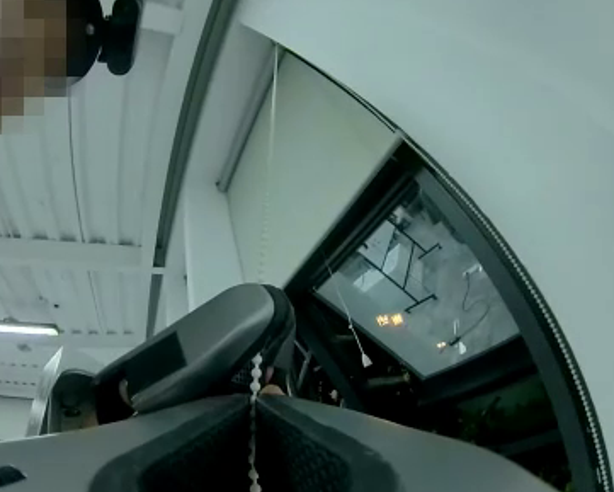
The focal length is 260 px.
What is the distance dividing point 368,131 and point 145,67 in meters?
1.20

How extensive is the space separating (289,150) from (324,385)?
0.85 meters

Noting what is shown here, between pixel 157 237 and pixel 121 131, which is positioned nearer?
pixel 121 131

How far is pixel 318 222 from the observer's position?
72.5 cm

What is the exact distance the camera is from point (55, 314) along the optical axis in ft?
6.78

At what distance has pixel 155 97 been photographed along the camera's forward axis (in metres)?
1.15

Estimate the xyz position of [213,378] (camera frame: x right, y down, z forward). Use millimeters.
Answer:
(-37, 55, 94)

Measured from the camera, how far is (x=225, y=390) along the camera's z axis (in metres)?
0.10

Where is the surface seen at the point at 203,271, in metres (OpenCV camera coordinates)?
(-0.401, 0.097, 0.942)

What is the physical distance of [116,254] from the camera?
172.8 centimetres

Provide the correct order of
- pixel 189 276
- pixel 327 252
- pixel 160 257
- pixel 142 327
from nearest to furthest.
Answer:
pixel 327 252
pixel 189 276
pixel 160 257
pixel 142 327

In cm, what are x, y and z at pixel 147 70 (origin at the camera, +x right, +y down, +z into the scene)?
(-76.0, -92.2, 102.5)

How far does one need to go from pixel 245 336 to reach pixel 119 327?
3713 mm

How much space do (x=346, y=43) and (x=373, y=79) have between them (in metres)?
0.09

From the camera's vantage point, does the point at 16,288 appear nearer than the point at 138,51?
No

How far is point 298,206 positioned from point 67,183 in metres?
1.60

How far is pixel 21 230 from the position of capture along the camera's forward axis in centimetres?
125.7

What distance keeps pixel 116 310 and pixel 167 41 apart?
9.115ft

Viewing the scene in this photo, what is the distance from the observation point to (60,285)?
1.81 meters

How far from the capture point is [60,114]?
3.100 ft

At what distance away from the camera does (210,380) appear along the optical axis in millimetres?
93

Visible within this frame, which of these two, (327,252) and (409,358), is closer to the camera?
(327,252)

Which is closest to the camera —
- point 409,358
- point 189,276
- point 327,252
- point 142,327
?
point 327,252
